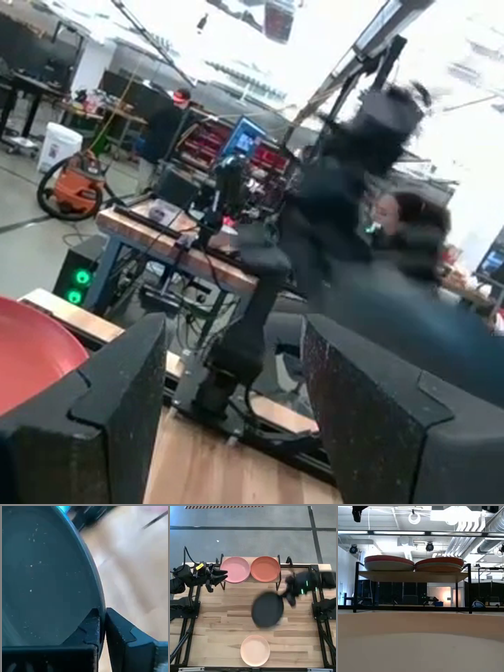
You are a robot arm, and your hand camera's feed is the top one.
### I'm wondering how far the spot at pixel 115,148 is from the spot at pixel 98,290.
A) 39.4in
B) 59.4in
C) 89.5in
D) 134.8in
D

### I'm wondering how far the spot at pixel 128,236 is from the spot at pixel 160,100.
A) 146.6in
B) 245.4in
A

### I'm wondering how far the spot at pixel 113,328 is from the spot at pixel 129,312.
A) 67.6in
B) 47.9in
A

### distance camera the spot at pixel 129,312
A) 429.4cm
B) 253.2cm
B

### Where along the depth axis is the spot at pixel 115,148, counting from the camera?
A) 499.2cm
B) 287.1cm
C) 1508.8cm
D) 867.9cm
A

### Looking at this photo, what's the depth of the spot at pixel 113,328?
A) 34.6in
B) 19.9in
A

